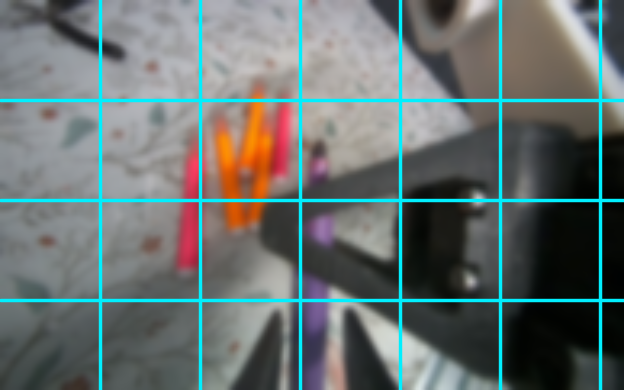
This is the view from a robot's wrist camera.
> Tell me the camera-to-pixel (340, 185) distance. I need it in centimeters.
8
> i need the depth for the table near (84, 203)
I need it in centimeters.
17
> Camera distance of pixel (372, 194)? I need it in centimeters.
7
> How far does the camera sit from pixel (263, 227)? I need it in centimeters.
8
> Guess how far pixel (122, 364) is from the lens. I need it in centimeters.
14
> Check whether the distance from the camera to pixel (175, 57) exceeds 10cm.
yes
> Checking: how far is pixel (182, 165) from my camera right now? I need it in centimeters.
21
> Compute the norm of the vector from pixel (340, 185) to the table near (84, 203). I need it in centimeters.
21
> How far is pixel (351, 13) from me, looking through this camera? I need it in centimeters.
44
